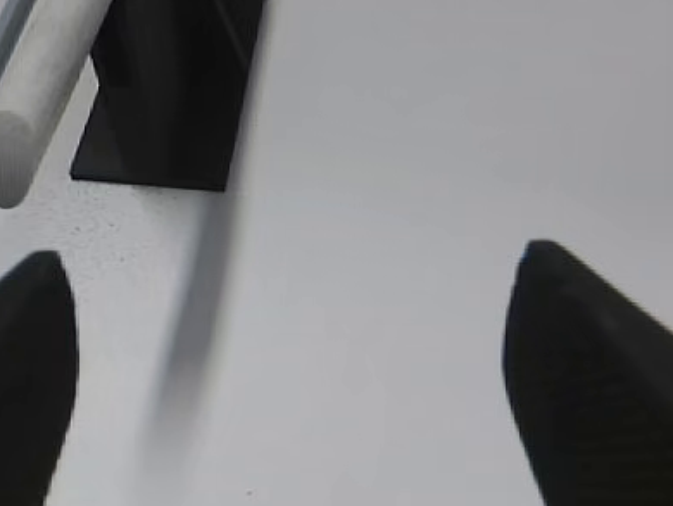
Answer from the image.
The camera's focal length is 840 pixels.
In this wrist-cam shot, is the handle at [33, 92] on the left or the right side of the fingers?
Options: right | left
left
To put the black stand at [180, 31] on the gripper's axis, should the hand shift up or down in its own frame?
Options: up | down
down
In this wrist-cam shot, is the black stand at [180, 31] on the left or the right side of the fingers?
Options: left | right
left
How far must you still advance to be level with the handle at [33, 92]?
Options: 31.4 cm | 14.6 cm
14.6 cm
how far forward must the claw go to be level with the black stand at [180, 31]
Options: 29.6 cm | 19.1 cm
29.6 cm
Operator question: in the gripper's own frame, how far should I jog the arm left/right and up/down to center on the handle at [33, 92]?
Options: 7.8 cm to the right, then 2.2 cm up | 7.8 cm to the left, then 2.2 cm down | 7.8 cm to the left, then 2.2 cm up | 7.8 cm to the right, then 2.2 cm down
7.8 cm to the left, then 2.2 cm down
